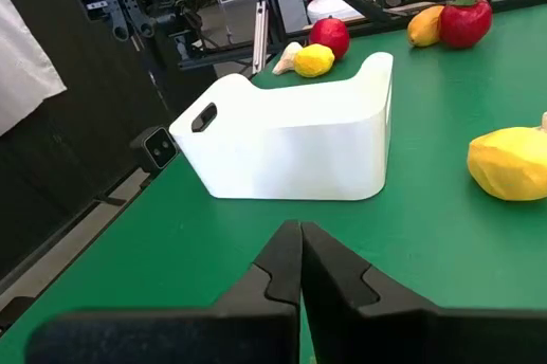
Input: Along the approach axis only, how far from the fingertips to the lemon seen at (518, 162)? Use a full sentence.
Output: Projected onto the approach axis, the distance from the fingertips to the lemon seen at (518, 162) comes to 11.3 cm.
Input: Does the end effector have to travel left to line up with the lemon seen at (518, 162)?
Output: No
